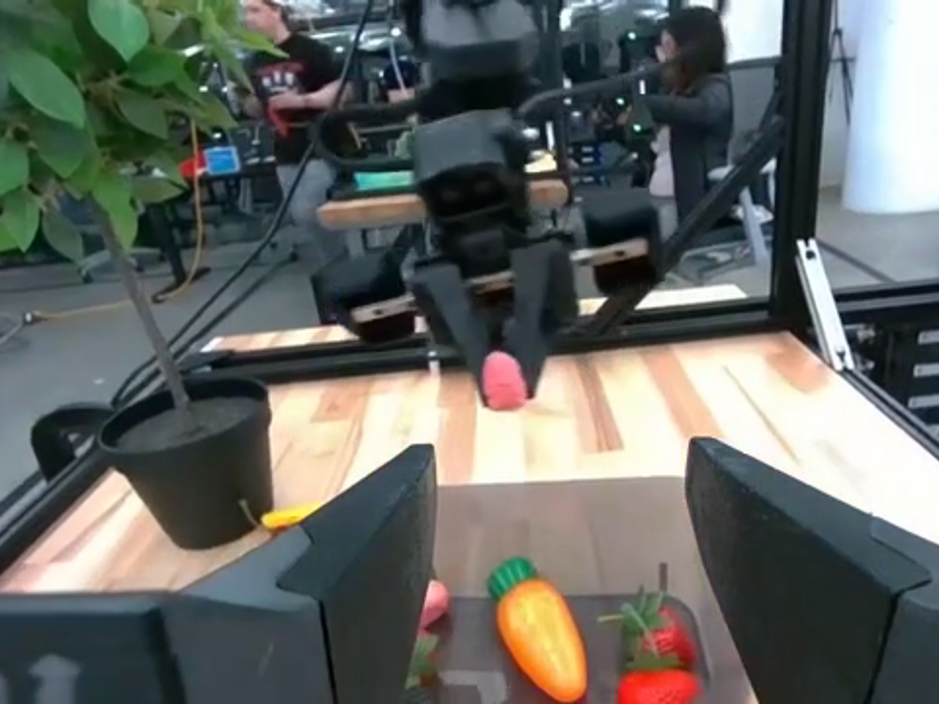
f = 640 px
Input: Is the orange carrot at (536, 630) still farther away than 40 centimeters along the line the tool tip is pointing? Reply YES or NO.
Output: NO
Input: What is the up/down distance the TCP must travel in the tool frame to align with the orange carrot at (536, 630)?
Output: down 19.8 centimeters
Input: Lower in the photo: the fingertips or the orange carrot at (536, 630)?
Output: the orange carrot at (536, 630)
